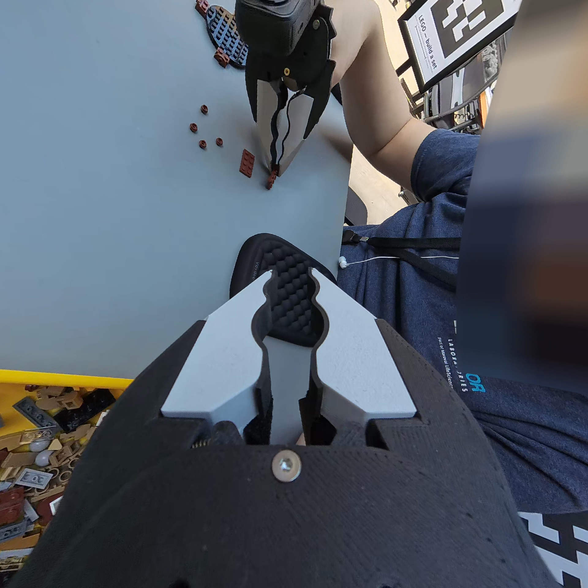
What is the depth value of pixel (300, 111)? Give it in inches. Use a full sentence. Along the camera's viewing axis, pixel (300, 111) is 10.8 inches out.
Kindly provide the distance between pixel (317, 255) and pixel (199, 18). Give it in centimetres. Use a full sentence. The 3D distance between pixel (317, 255) and pixel (199, 18) comes to 32.0 centimetres.
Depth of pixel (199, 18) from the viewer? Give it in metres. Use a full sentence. Pixel (199, 18) lies at roughly 0.289 metres from the camera.
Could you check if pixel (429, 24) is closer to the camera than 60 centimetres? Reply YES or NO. NO
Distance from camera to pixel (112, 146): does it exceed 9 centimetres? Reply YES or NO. YES
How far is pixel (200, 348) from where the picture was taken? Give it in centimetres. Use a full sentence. From where the picture was taken, pixel (200, 348) is about 8.3 centimetres away.
